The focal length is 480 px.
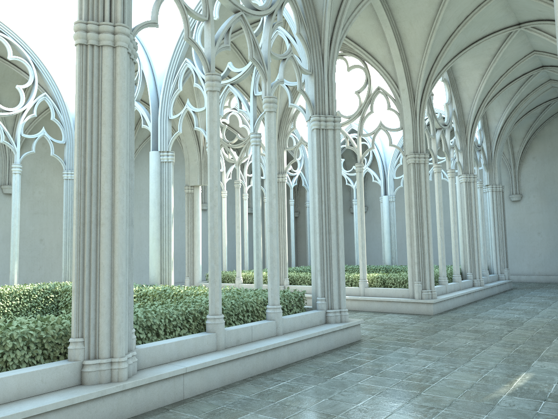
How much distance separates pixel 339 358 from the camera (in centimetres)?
726

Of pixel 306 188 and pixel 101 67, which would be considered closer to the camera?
pixel 101 67

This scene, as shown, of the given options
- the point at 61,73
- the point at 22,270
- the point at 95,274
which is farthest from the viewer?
the point at 22,270

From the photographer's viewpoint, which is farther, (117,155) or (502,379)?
(502,379)

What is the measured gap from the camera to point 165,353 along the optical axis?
5597mm

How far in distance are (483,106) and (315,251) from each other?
10.6 m

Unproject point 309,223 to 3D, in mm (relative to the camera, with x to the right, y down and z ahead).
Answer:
(1487, 683, 23756)

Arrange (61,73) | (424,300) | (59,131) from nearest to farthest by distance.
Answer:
(424,300)
(61,73)
(59,131)

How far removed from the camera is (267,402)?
519cm

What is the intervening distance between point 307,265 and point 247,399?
61.0 ft

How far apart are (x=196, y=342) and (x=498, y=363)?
4200 mm

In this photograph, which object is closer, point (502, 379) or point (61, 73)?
point (502, 379)

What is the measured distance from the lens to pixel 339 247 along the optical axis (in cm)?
863

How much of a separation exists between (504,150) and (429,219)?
42.1 feet

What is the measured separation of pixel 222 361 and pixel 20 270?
13584 millimetres

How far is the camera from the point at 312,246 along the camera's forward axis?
8.88 meters

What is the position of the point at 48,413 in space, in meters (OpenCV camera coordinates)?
(-1.99, 1.76, 4.17)

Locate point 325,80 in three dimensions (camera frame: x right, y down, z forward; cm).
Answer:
(85, -238, 891)

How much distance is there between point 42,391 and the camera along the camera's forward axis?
4.44 meters

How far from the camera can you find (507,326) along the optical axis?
32.4ft

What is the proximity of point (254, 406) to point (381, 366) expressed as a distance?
7.59 ft

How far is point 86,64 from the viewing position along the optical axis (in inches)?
200

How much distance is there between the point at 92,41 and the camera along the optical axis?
5072 millimetres
